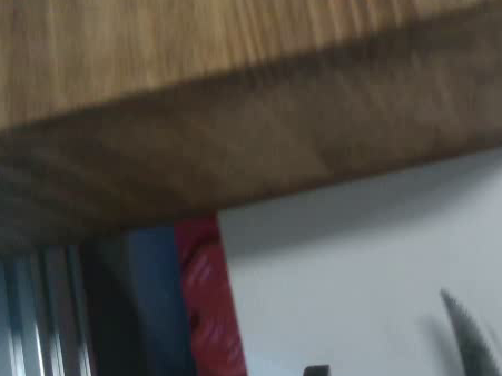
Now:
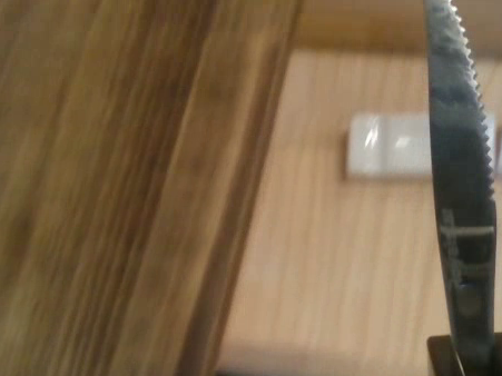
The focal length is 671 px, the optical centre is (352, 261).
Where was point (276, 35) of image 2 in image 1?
out of view
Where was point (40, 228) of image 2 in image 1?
out of view
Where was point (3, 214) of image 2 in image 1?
out of view
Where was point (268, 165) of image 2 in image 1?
out of view
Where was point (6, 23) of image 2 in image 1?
out of view
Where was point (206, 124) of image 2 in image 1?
out of view
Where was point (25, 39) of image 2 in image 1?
out of view
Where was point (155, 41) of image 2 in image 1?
out of view
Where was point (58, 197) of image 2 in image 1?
out of view
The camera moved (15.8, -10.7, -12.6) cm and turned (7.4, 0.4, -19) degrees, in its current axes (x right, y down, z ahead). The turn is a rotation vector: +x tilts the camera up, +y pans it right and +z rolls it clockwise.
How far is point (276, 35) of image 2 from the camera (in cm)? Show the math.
In image 1: out of view, so can't triangulate
Depth by eye ≈ 40.8 cm
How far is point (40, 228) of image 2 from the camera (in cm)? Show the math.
In image 1: out of view, so can't triangulate
Depth by eye ≈ 37.3 cm
